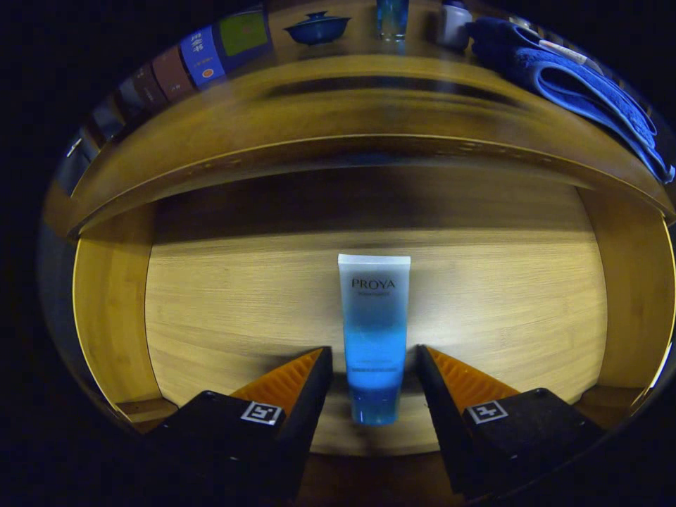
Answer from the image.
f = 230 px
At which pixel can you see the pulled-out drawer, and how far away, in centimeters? (497, 296), 13.2 cm
